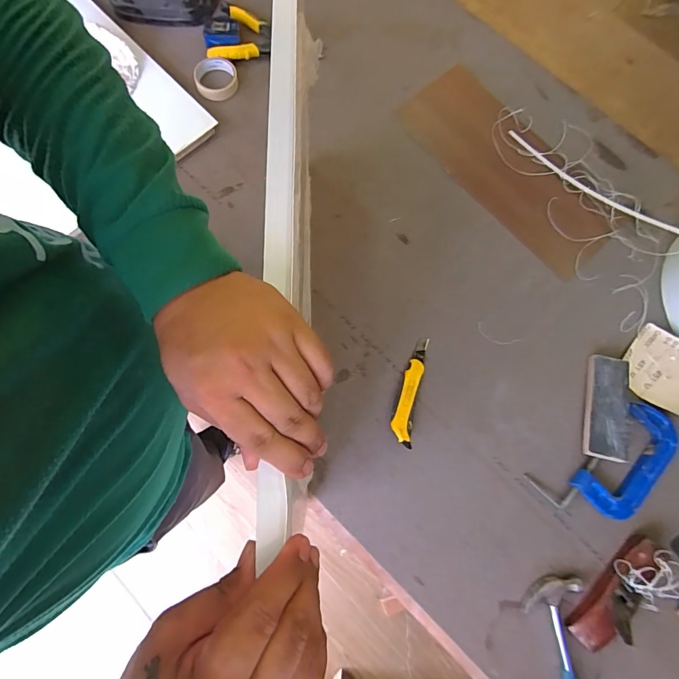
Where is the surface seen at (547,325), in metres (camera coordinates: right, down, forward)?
(0.385, -0.029, 0.758)

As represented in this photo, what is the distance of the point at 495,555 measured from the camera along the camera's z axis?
2.173 feet

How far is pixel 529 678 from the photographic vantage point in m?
0.629

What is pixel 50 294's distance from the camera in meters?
0.230

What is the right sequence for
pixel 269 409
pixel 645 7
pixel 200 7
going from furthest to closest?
pixel 645 7
pixel 200 7
pixel 269 409

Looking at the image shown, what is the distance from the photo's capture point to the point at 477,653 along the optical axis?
630 millimetres

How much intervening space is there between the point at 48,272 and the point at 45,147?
7.6cm

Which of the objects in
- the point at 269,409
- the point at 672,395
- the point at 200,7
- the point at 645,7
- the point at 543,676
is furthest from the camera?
the point at 645,7

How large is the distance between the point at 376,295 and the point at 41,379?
1.943 feet

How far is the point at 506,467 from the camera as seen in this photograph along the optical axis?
2.272ft

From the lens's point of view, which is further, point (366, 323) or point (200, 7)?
point (200, 7)

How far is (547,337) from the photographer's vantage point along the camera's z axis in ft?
2.462

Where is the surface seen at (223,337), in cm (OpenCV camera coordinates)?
(-6.6, -0.1, 21.8)

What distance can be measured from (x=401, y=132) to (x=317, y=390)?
0.756m

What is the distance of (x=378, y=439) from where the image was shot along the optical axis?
0.668 meters

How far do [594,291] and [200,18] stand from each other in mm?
992

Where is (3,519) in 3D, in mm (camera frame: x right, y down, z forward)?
(-157, 84, 177)

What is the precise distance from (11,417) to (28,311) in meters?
0.060

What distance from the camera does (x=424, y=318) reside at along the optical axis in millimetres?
738

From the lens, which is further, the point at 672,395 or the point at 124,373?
the point at 672,395

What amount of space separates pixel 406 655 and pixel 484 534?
2.413 ft

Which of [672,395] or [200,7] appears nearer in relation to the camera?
[672,395]

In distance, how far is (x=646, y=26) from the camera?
1.676 metres
